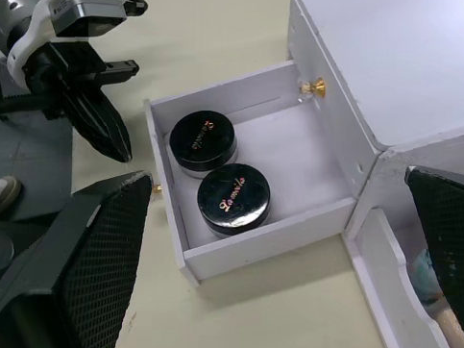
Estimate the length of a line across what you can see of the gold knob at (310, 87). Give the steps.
True size ~ 1.7 cm
Endpoints: (300, 87), (325, 87)
Size in pixels = 325 - 300 = 25 px
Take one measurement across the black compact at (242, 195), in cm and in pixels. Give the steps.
True size ~ 5.2 cm
Endpoints: (200, 210), (269, 187)
Size in pixels = sqrt((269 - 200)**2 + (210 - 187)**2) = 73 px
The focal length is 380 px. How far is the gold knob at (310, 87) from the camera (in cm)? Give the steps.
Distance = focal length * true size / size in pixels = 380 * 1.7 / 25 = 25.8 cm
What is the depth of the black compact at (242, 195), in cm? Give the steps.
Distance = focal length * true size / size in pixels = 380 * 5.2 / 73 = 27.1 cm
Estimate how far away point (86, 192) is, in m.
0.08
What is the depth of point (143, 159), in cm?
34.0
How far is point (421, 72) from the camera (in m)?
0.23
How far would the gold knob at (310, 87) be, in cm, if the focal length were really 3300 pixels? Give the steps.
Distance = focal length * true size / size in pixels = 3300 * 1.7 / 25 = 224.4 cm
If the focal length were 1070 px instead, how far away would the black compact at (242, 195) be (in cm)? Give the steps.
Distance = focal length * true size / size in pixels = 1070 * 5.2 / 73 = 76.2 cm
